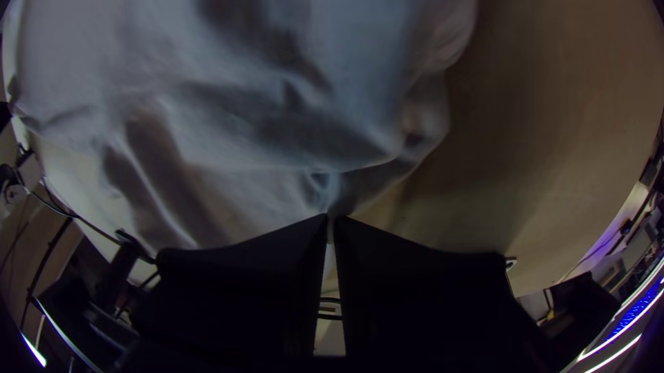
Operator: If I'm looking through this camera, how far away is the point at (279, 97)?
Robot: 8.3 cm.
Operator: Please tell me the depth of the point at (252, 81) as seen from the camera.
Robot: 8.0 cm.
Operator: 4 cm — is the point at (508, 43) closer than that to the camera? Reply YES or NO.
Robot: NO.
